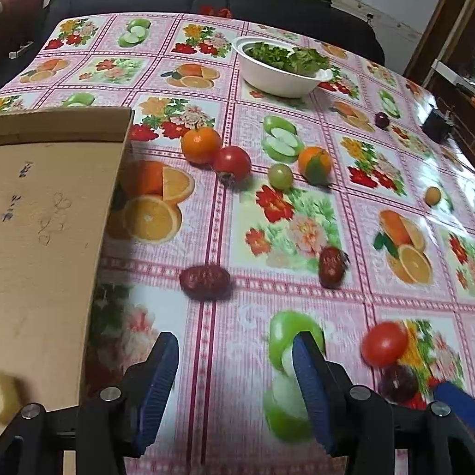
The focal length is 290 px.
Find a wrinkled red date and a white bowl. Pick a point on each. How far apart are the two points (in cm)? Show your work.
Wrinkled red date: pixel (203, 281), depth: about 17.1 cm
White bowl: pixel (283, 84), depth: about 30.8 cm
Difference in the image plane: about 25.5 cm
Depth difference = 30.8 - 17.1 = 13.7 cm
Straight-line distance = sqrt(difference in the image plane^2 + depth difference^2) = sqrt(25.5^2 + 13.7^2) = 28.9 cm
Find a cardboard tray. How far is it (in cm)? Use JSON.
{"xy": [3, 248], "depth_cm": 15.7}
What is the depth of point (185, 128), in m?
0.27
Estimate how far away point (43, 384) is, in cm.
12.5
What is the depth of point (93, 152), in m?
0.22
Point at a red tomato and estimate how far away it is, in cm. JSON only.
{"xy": [386, 342], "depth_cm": 16.1}
